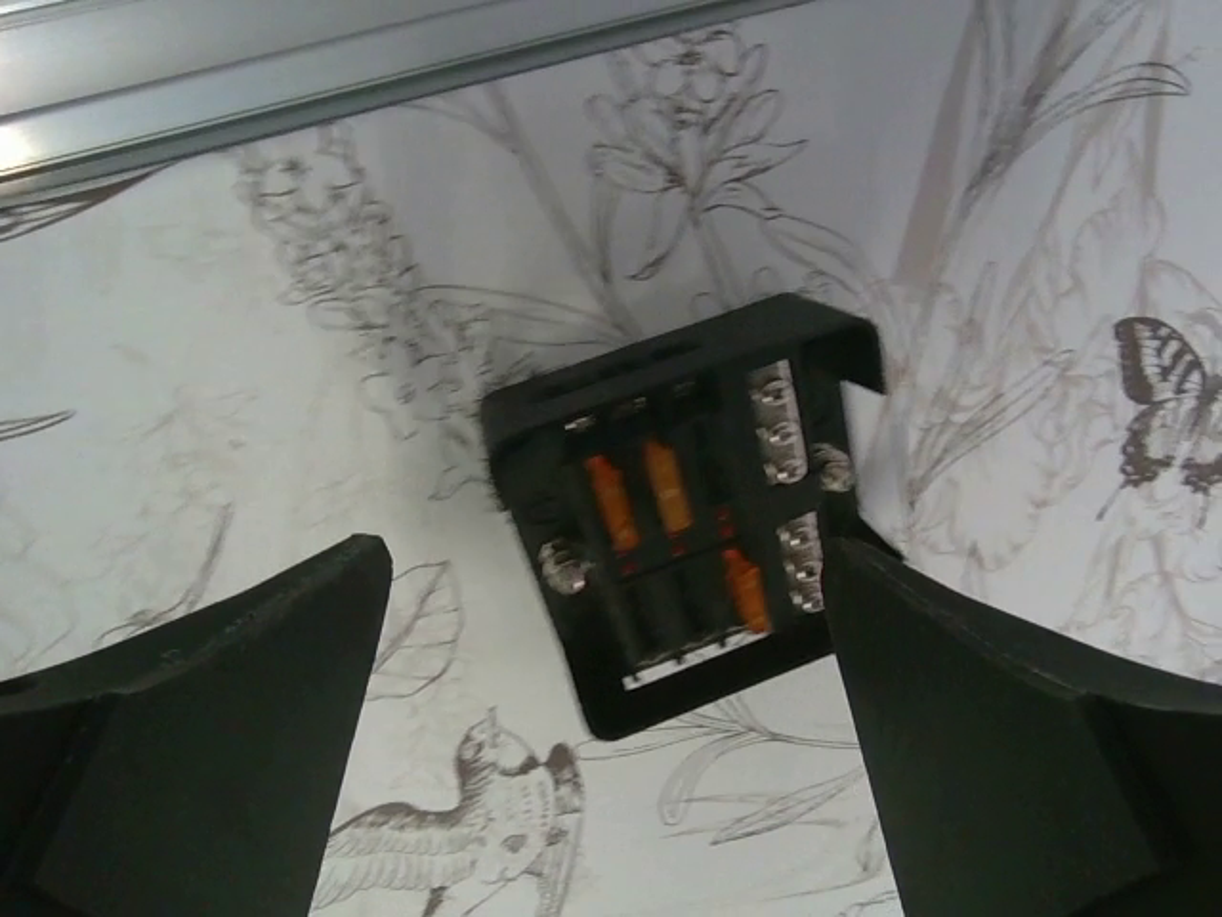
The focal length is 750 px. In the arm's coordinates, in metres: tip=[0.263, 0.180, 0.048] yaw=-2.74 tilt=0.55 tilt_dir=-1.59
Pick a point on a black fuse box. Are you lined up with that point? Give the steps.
Black fuse box: pixel (673, 472)
Going straight down, the gripper lands at: (565, 516)
Offset right in the image ~ 0.024 m
Offset up in the image ~ 0.010 m
Image right, in the arm's axes = (cos(yaw), sin(yaw)) = (cos(-2.74), sin(-2.74)) = (-0.920, -0.391)
Image up, in the arm's axes = (-sin(yaw), cos(yaw)) = (0.391, -0.920)
Move = offset right * image right + offset up * image up = 0.024 * (-0.920, -0.391) + 0.010 * (0.391, -0.920) = (-0.018, -0.019) m
New position = tip + move = (0.263, 0.180) + (-0.018, -0.019) = (0.245, 0.161) m
Length of the move = sqrt((-0.018)**2 + (-0.019)**2) = 0.026 m
Lined up (within 0.02 m)? 0.026 >= 0.02, so no
